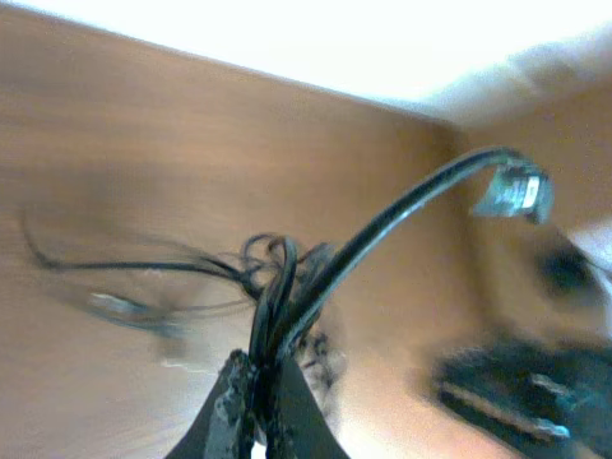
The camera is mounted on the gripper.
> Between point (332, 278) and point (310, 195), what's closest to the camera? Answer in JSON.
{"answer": "point (332, 278)"}
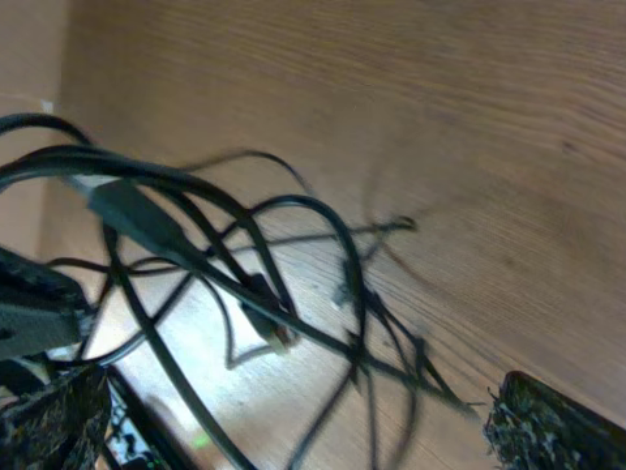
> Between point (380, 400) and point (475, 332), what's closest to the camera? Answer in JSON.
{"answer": "point (475, 332)"}
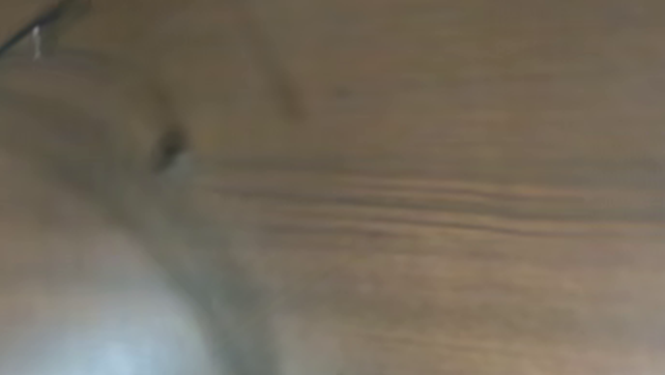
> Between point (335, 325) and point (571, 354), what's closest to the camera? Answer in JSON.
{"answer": "point (571, 354)"}
